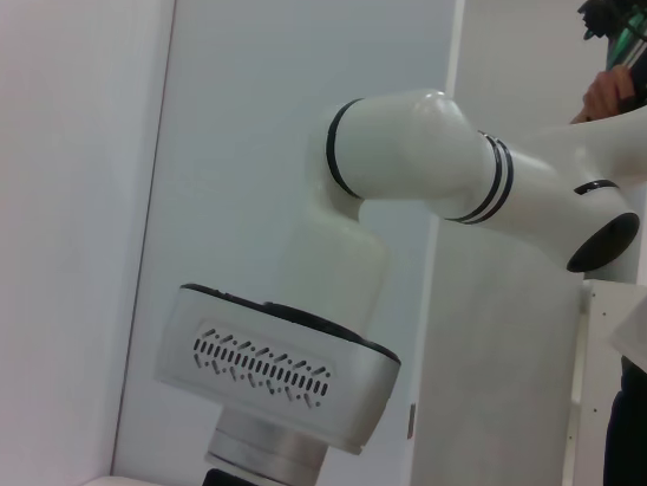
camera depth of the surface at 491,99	2068 mm
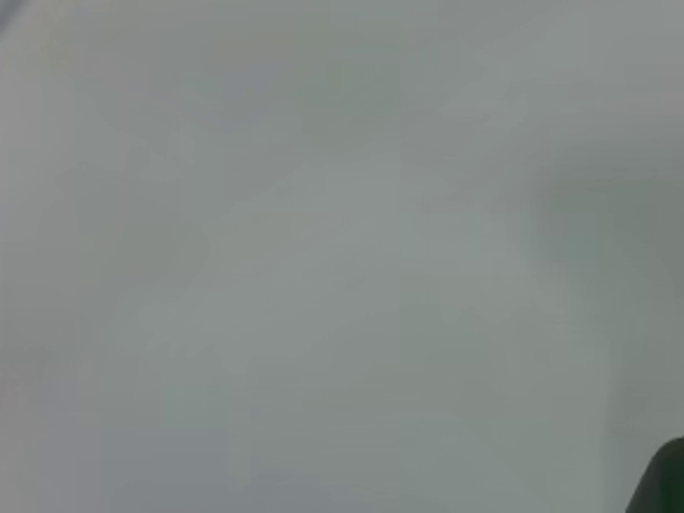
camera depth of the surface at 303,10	441 mm
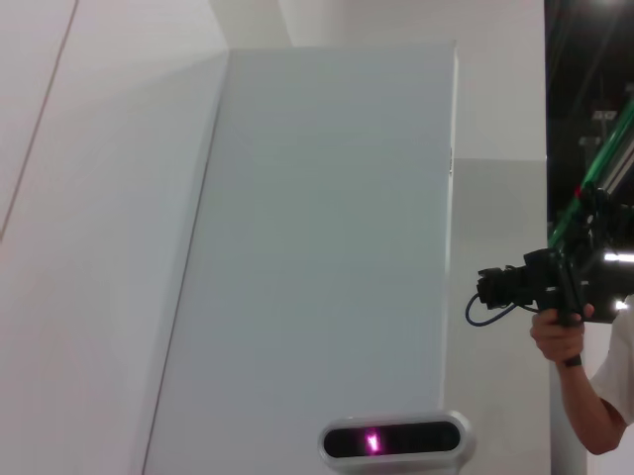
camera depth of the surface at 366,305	866 mm
